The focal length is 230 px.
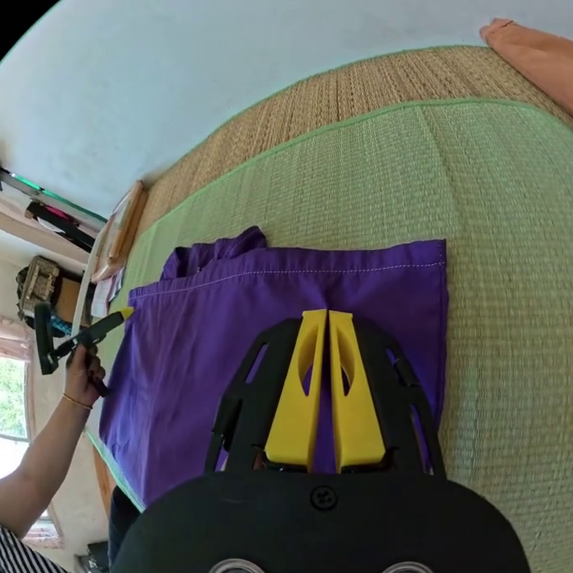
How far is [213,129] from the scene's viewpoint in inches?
27.69

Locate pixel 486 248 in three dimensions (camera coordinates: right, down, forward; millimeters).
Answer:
(188, -44, 171)

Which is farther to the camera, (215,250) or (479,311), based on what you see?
(215,250)

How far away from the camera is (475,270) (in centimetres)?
17.2

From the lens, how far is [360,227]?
26.3cm

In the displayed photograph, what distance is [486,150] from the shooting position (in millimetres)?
194

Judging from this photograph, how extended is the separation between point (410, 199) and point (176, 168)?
874mm

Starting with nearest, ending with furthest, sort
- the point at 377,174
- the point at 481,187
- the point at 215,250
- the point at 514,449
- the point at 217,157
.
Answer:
the point at 514,449, the point at 481,187, the point at 377,174, the point at 215,250, the point at 217,157

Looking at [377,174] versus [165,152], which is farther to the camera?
[165,152]

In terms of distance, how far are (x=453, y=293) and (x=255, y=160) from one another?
0.444 meters

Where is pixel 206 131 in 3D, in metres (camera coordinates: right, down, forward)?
(-0.295, -0.541, 0.714)

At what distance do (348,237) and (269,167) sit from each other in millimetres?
249

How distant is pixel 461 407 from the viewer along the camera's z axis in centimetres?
14.1

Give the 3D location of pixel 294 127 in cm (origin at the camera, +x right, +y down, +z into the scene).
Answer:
(0.5, -32.9, 42.9)

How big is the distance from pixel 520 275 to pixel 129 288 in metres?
0.945

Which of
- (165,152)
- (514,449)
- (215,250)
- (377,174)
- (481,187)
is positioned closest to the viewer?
(514,449)

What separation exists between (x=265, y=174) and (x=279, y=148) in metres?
0.064

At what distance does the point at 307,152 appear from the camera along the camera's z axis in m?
0.372

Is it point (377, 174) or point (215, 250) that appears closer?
point (377, 174)

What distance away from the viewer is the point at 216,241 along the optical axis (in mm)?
409

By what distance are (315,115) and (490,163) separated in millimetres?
340

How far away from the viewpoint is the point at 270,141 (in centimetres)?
46.0

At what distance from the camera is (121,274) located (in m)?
0.827
